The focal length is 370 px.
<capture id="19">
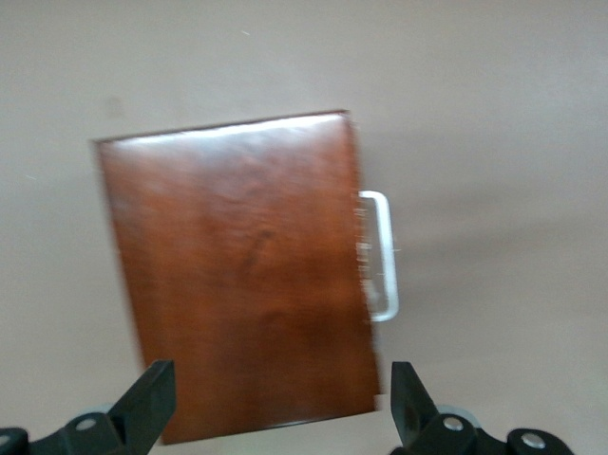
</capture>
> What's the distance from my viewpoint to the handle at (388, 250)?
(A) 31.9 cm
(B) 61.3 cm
B
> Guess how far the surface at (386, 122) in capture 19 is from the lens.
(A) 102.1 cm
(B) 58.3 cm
B
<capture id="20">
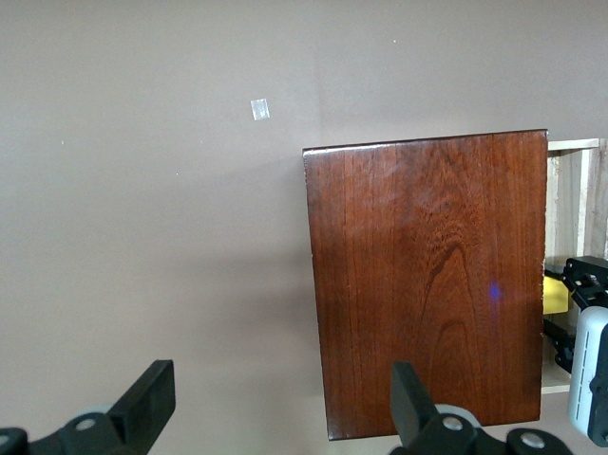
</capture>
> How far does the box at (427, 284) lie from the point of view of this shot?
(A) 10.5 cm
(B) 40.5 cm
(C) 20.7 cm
B
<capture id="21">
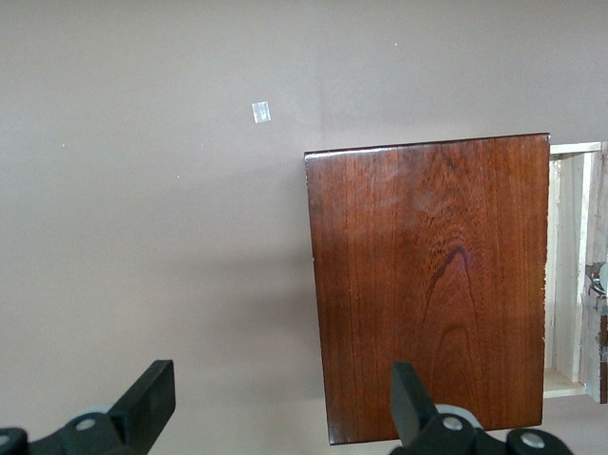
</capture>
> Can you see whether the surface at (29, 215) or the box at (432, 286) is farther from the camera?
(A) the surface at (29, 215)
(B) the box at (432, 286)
A
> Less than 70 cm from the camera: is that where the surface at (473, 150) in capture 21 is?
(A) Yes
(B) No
A
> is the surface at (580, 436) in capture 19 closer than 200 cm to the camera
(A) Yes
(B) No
A
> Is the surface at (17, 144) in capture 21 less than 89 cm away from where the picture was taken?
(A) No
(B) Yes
B
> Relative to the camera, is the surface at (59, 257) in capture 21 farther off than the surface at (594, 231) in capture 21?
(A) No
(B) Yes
B
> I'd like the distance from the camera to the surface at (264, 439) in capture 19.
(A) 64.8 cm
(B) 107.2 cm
A
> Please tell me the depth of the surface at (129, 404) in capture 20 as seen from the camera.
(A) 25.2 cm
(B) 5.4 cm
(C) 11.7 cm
C
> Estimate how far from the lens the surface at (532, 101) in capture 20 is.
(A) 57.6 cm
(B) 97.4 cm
A
